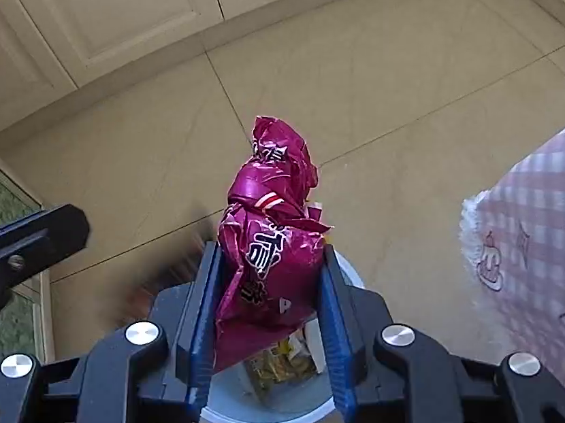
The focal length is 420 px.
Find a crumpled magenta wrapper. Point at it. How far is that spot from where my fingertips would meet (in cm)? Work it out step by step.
Where the fingertips would meet: pixel (269, 266), depth ≈ 12.9 cm
Crumpled magenta wrapper: pixel (267, 239), depth ≈ 10.9 cm
Forward = object depth − fingertip depth = 10.9 − 12.9 = -2.0 cm
Right of the fingertips ≈ -0.1 cm
Down from the fingertips ≈ -1.3 cm
Distance = √(forward² + right² + down²) = √((-2.0)² + (-0.1)² + (-1.3)²) = 2.4 cm
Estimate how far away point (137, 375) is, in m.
0.07
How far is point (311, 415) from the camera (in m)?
0.37
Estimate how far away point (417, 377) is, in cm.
6.6
